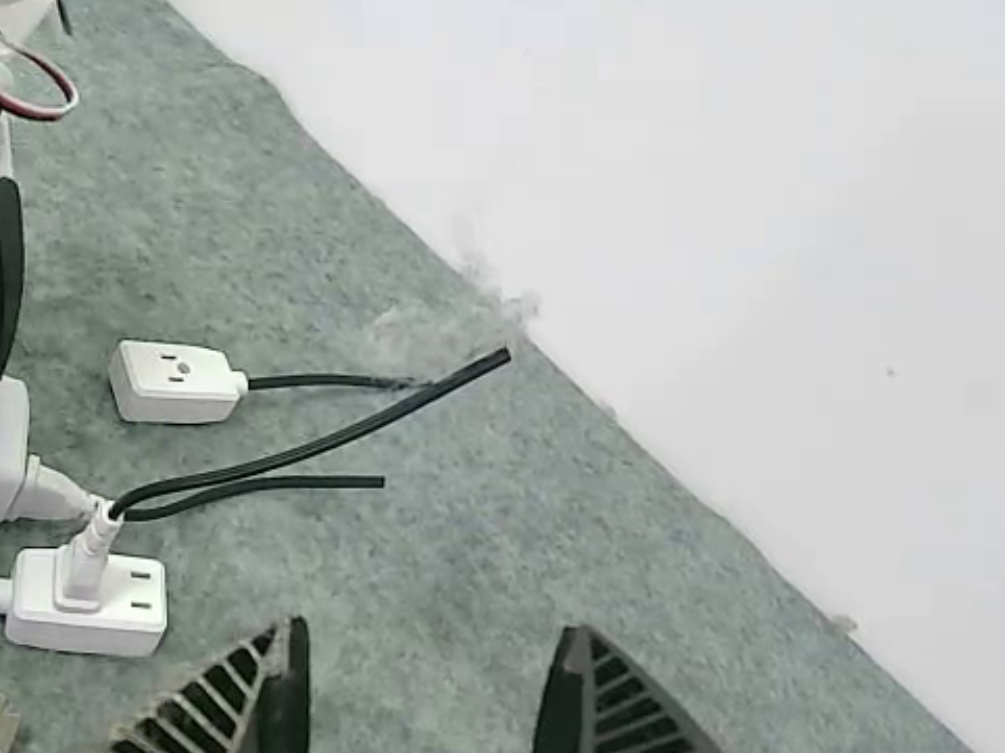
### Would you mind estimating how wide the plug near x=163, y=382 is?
3.3 cm.

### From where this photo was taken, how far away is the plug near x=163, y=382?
38.1 cm.

